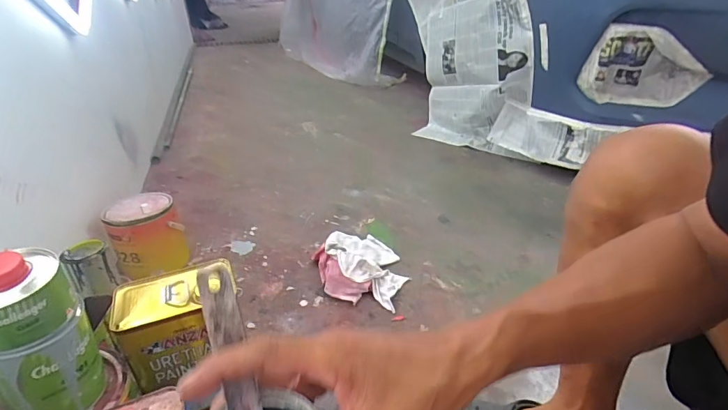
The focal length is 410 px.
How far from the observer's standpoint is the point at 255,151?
1650mm

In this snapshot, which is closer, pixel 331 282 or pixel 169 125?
pixel 331 282

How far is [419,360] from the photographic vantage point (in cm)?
25.1

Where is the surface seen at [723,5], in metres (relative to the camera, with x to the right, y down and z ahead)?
(0.980, -0.545, 1.130)

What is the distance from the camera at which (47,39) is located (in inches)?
40.92

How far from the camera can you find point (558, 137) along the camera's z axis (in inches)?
54.70

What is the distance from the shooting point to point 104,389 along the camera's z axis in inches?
22.20

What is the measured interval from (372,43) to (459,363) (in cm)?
271.0

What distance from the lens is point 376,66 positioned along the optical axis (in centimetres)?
273.6

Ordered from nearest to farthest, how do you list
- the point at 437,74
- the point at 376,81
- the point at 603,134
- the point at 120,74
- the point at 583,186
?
the point at 583,186, the point at 603,134, the point at 120,74, the point at 437,74, the point at 376,81

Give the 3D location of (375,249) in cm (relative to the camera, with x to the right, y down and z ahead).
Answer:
(3.0, 11.7, 108.0)

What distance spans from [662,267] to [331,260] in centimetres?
76.1

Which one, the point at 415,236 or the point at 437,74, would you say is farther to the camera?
the point at 437,74

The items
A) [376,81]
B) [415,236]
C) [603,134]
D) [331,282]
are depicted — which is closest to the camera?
[331,282]

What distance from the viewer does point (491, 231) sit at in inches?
46.24

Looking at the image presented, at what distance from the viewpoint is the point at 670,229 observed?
12.20 inches

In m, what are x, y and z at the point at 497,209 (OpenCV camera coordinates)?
(0.416, 0.014, 1.292)

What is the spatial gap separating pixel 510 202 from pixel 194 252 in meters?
0.961

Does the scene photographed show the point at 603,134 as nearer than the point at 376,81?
Yes

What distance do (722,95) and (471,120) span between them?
78.9 centimetres

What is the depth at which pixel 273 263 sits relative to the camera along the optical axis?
1083 millimetres

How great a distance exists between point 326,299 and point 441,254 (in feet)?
1.050

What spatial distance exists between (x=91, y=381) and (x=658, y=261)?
0.626 meters
